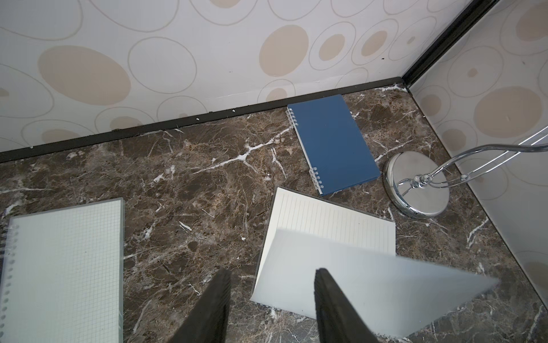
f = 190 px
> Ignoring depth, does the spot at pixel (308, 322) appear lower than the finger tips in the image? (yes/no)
Yes
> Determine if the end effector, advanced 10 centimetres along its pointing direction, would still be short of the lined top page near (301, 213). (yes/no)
Yes
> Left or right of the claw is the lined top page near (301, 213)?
right
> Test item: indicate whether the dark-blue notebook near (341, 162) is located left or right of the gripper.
right
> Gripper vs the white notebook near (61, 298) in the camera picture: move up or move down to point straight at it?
down
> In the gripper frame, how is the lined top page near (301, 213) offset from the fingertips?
Right by 5.8 centimetres, down by 15.2 centimetres and forward by 23.8 centimetres
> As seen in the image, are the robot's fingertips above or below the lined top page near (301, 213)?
Below
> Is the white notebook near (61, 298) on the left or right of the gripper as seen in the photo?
left
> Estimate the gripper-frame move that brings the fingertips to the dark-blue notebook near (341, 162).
Right by 15.2 centimetres, down by 8.7 centimetres and forward by 32.1 centimetres
